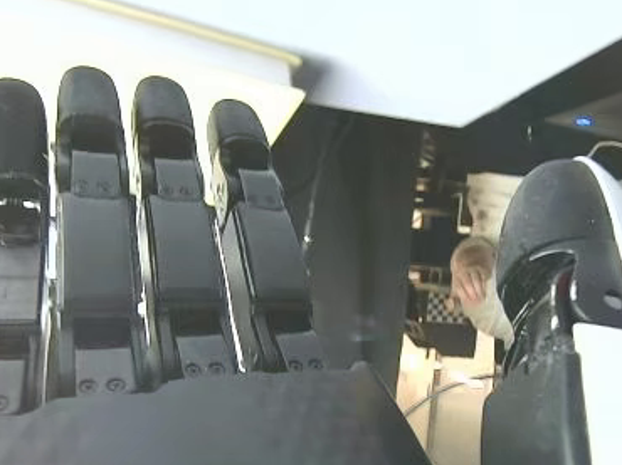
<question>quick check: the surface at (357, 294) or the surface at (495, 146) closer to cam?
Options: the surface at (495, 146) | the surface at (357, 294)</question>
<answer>the surface at (357, 294)</answer>
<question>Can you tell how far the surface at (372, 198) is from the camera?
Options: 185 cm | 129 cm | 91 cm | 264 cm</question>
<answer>91 cm</answer>
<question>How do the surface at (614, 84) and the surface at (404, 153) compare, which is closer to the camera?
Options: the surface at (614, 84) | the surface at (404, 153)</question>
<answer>the surface at (614, 84)</answer>
